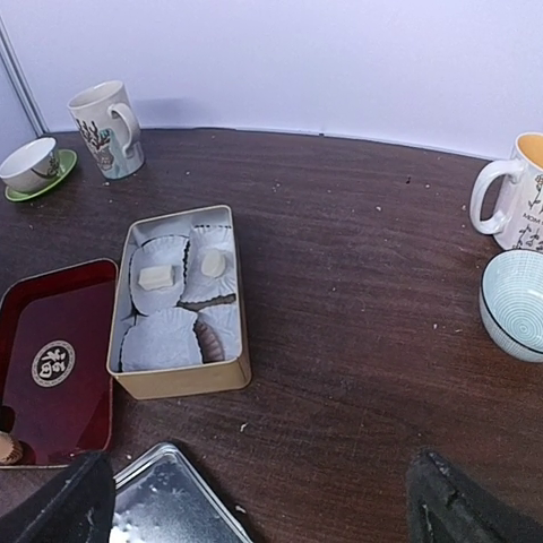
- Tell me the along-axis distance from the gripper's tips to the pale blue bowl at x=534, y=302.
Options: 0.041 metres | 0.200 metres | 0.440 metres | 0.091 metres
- 0.200 metres
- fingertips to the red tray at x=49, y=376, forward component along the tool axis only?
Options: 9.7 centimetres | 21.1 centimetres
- 21.1 centimetres
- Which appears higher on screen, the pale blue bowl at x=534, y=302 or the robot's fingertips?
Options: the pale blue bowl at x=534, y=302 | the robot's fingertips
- the pale blue bowl at x=534, y=302
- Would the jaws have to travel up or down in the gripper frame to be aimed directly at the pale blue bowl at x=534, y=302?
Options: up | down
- down
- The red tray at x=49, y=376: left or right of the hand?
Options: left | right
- left
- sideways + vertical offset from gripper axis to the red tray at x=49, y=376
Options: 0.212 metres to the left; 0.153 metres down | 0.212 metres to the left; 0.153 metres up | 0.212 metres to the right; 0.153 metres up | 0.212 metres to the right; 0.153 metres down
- 0.212 metres to the left; 0.153 metres down
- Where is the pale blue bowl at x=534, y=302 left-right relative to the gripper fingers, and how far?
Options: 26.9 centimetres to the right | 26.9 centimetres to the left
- 26.9 centimetres to the right
